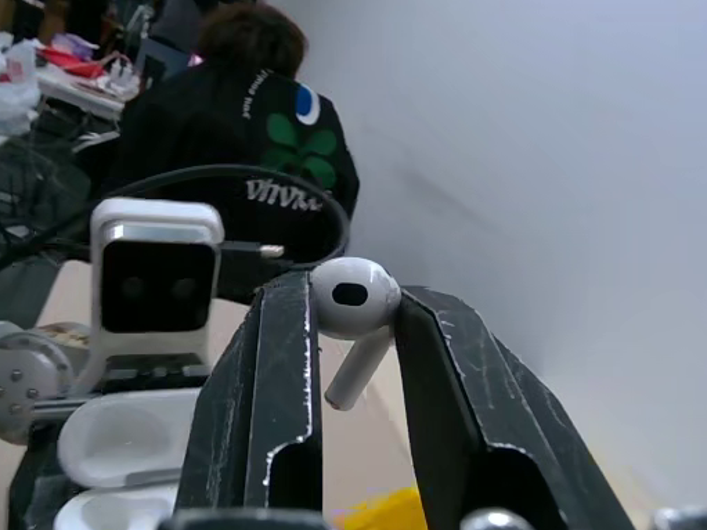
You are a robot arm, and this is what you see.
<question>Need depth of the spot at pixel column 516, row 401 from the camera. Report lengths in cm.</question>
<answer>6.5 cm.</answer>
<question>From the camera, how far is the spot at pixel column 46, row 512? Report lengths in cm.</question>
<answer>Looks like 12.8 cm.</answer>
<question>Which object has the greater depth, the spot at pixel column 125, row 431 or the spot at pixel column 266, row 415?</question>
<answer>I'd go with the spot at pixel column 125, row 431.</answer>
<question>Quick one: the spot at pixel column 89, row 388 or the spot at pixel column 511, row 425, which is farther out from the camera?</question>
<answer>The spot at pixel column 89, row 388 is the farther one.</answer>
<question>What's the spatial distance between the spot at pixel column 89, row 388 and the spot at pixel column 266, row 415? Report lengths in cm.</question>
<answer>17.1 cm</answer>
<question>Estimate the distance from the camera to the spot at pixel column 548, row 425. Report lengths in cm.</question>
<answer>Close to 6.3 cm.</answer>
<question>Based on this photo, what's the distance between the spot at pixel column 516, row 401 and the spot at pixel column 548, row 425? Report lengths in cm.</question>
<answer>Looks like 0.4 cm.</answer>
